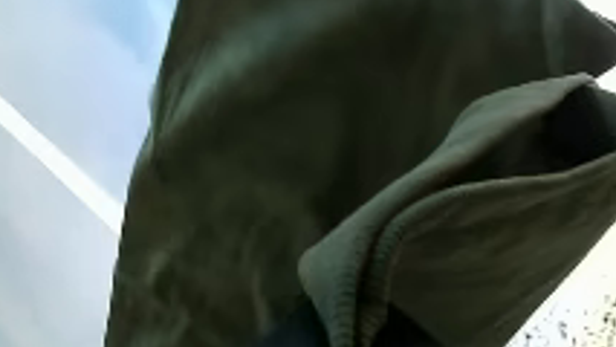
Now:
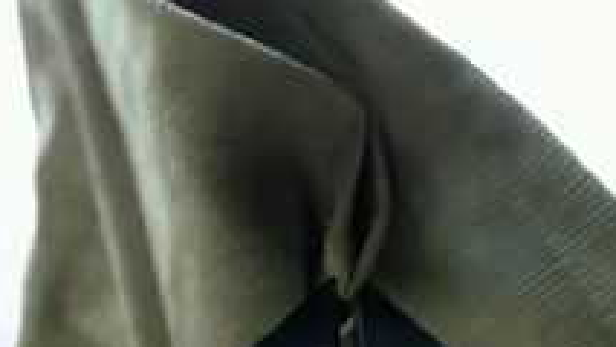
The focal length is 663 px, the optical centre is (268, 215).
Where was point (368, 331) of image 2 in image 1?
on the gripper
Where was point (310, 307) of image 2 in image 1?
on the gripper
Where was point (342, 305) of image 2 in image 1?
on the gripper
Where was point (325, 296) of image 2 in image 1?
on the gripper
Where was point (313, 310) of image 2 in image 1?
on the gripper
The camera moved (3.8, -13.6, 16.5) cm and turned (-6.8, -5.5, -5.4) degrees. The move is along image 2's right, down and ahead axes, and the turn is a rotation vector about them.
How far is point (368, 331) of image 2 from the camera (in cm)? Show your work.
Same point in image 1: it moves with the camera, so can't triangulate
Depth by eye ≈ 13.2 cm
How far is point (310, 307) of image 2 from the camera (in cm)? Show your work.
Same point in image 1: it moves with the camera, so can't triangulate
Depth by eye ≈ 14.4 cm
